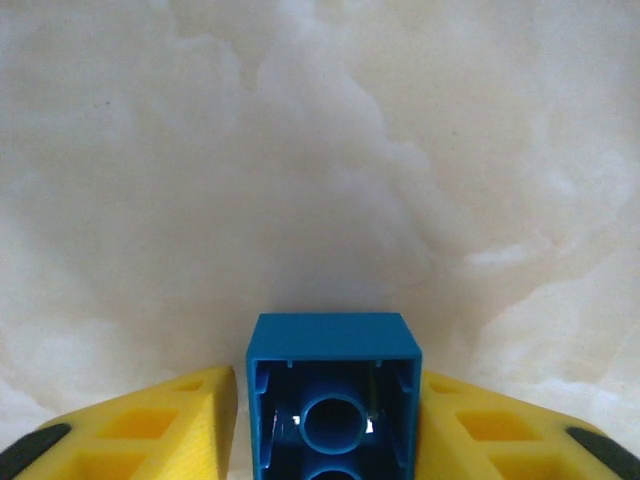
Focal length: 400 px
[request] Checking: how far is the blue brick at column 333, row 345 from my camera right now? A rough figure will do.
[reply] about 8 centimetres
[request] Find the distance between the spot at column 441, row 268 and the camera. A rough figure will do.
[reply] about 9 centimetres
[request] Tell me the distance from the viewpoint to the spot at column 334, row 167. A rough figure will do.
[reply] about 9 centimetres
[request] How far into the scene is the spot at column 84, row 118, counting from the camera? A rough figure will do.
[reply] about 8 centimetres
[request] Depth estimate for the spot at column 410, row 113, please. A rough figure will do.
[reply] about 8 centimetres
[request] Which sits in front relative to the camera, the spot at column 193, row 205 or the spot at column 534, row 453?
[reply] the spot at column 534, row 453
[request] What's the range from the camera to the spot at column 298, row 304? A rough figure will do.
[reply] about 9 centimetres
